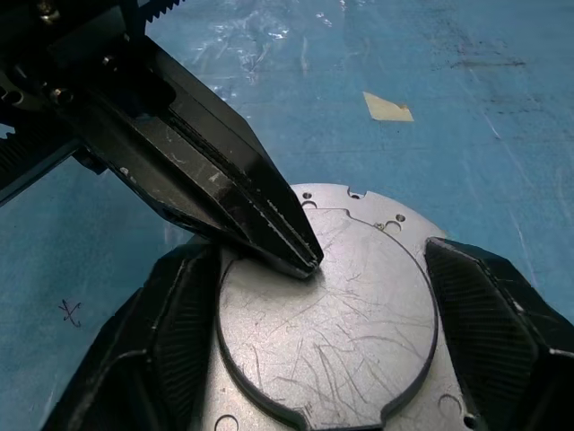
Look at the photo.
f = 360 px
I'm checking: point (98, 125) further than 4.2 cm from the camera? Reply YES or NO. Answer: YES
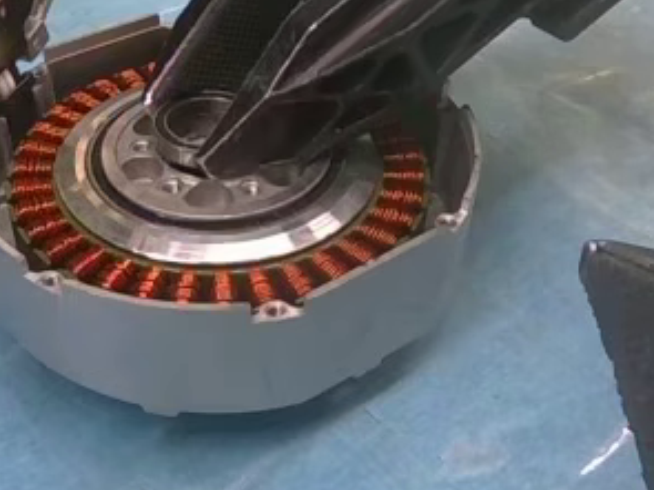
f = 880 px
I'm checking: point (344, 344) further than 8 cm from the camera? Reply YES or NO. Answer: YES
